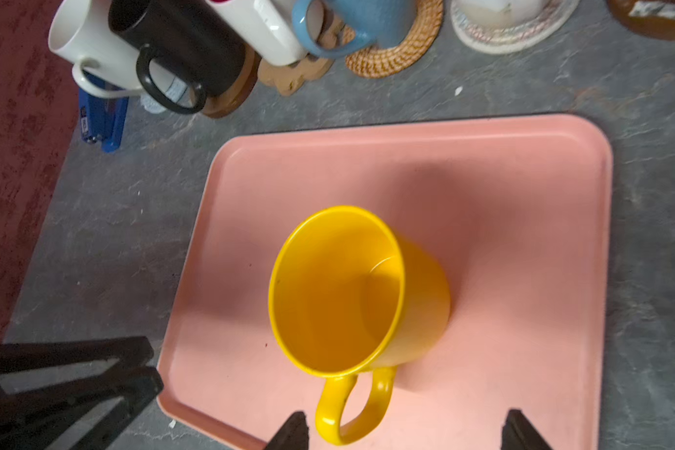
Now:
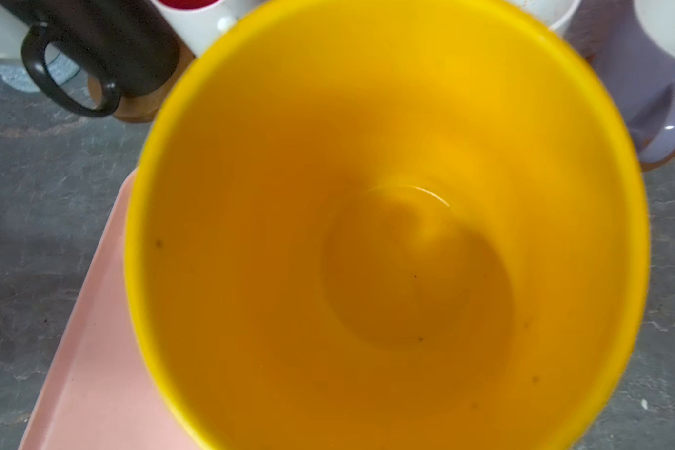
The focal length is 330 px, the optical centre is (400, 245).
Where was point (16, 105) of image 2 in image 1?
[153, 125]
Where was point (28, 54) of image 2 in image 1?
[140, 72]
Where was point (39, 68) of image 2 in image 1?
[148, 80]
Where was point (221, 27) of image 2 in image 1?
[257, 7]
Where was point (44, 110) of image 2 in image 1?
[168, 123]
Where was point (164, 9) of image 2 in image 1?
[217, 6]
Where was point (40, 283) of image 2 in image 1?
[169, 248]
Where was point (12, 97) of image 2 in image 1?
[151, 120]
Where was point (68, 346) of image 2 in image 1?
[184, 291]
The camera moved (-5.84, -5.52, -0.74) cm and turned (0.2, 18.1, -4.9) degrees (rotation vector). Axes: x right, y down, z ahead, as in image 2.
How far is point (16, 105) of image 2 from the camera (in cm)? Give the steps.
Same point in image 1: (153, 125)
Lens distortion: small, but non-square pixels can throw off triangulation
Depth ≈ 33.9 cm
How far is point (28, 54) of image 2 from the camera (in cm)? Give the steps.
Same point in image 1: (140, 72)
Lens distortion: small, but non-square pixels can throw off triangulation
Depth ≈ 23.5 cm
